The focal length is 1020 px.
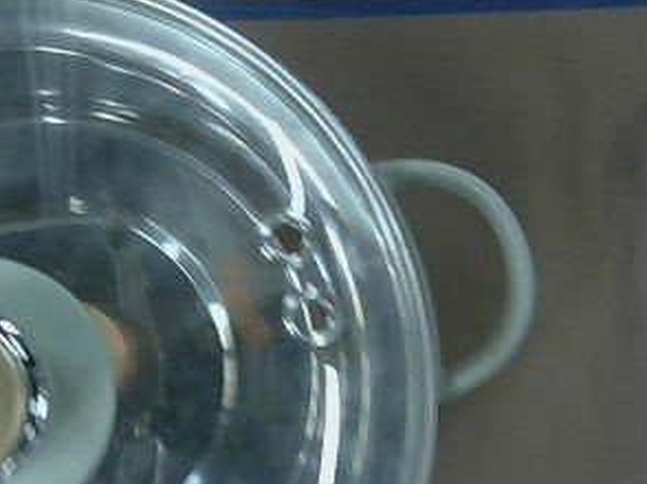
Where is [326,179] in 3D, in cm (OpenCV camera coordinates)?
(0.1, -1.8, 29.0)

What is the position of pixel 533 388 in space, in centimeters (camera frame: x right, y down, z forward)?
(8.3, 5.9, 41.2)

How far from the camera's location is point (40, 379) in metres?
0.212

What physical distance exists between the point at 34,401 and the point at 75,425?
0.055 feet

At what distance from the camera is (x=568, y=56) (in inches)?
16.77

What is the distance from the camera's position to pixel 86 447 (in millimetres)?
224

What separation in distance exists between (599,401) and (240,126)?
202 millimetres

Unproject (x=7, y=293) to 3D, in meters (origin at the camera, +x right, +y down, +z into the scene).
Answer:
(-0.071, 0.012, 0.225)

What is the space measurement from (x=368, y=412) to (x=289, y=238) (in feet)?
0.191

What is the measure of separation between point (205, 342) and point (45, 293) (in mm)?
111

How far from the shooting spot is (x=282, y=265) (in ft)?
1.046

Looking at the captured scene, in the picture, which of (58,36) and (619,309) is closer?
(58,36)

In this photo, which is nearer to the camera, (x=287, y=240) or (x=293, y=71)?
(x=287, y=240)

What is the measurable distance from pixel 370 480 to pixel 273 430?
4.4 centimetres

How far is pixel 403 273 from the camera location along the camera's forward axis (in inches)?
11.05

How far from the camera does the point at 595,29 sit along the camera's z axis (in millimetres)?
428

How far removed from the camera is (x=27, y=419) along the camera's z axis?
0.672ft

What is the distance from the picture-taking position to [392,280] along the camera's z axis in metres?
0.284

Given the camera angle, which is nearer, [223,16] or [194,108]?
[194,108]

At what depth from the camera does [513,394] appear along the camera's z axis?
0.411 meters

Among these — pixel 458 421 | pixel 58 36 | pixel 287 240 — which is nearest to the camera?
pixel 58 36

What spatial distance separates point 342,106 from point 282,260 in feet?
0.387

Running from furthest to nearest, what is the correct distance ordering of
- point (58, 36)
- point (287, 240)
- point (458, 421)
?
point (458, 421) > point (287, 240) > point (58, 36)
